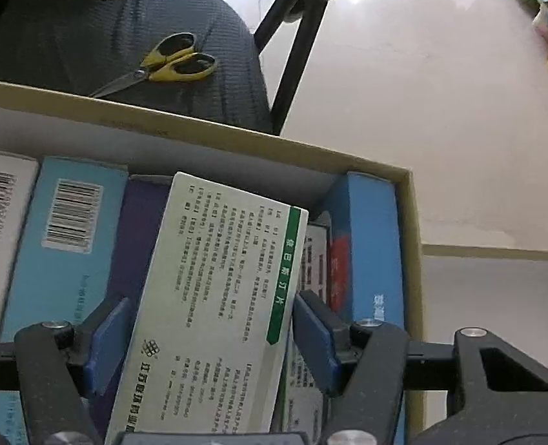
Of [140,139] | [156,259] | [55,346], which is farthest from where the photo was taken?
[140,139]

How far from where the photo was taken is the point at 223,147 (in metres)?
0.170

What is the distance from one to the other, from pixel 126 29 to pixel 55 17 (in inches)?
4.52

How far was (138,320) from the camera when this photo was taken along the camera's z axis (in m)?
0.126

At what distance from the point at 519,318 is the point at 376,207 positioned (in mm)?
184

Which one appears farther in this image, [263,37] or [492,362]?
[263,37]

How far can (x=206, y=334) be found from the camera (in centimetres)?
13.0

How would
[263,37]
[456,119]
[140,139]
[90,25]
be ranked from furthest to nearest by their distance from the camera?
[456,119] > [263,37] > [90,25] > [140,139]

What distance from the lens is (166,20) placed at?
705 mm

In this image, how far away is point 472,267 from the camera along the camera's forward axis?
11.24 inches

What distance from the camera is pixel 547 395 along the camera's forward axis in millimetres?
67

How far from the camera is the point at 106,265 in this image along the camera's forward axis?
16.3 cm

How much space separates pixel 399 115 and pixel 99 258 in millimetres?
1293

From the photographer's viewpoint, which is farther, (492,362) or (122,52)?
(122,52)

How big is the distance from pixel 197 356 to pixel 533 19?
95.40 inches

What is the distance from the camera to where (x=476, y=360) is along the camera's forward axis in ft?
0.267

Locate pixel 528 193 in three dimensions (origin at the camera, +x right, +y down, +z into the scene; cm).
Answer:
(80.8, -7.7, 137.9)

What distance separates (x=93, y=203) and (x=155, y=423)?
86 mm

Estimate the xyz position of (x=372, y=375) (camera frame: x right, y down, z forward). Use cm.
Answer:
(1.8, 2.7, 8.0)

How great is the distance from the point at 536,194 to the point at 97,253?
152.9 cm

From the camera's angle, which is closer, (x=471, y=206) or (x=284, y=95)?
(x=284, y=95)

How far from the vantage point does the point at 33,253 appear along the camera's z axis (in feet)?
0.511

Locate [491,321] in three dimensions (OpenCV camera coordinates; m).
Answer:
(0.141, 0.064, 0.285)
